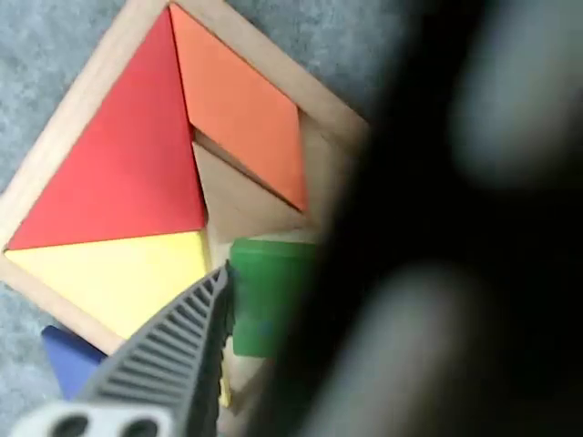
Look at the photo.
Input: Range to the point at x=327, y=232 in metres?
Output: Approx. 0.145 metres
Input: What distance separates the point at x=94, y=14 from the point at x=311, y=25 in metres?
Output: Approx. 0.069 metres
Input: Please tell me the depth of the point at x=549, y=139 as seen from the camera. Answer in metres.
Output: Approx. 0.138 metres
Input: If I'm looking through this camera, how far away is the point at x=250, y=307 in metres?
Output: Approx. 0.123 metres
Input: I'm wondering how far the point at x=327, y=232 is from the point at x=267, y=264. Answer in metres.
Output: Approx. 0.034 metres
